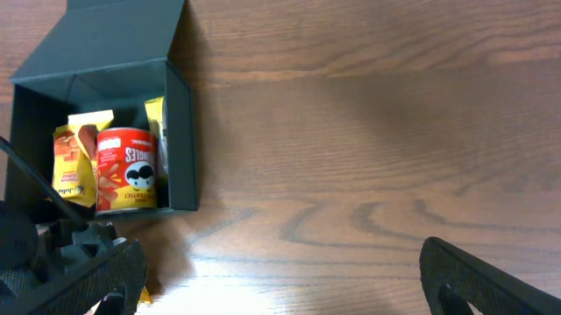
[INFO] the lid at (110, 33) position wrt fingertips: 23 centimetres to the left, then 6 centimetres up, then 35 centimetres forward
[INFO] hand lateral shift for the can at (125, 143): 18 centimetres to the left
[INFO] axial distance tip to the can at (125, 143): 24 centimetres
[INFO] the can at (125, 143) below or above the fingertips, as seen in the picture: above
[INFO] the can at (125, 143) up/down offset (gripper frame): 5 centimetres down
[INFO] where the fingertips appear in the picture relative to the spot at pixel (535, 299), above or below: above
